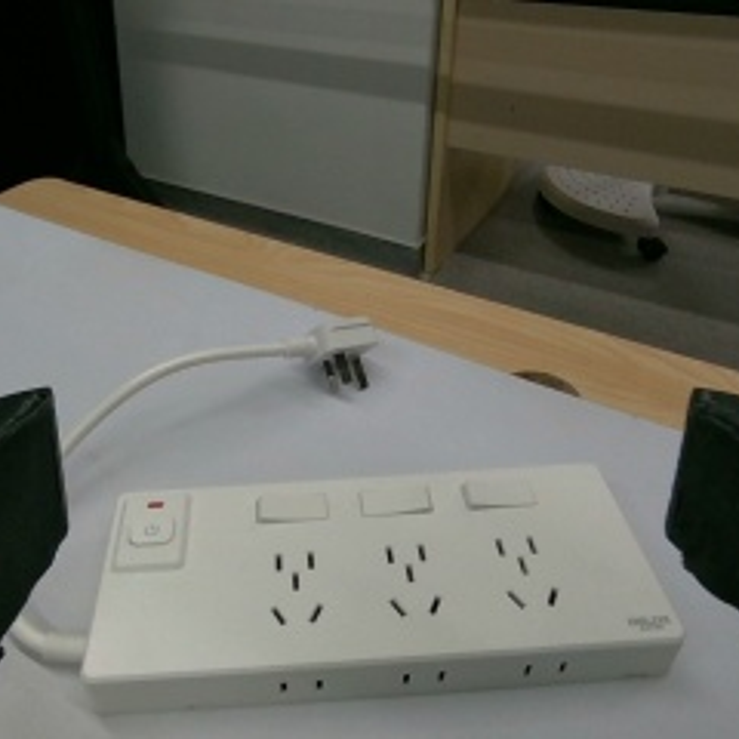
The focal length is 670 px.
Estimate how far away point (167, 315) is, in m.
0.446
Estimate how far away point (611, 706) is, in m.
0.238
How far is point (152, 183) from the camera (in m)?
1.980
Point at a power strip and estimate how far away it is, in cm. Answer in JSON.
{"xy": [429, 583], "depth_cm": 25.2}
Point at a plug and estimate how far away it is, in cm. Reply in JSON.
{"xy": [343, 340], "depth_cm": 36.2}
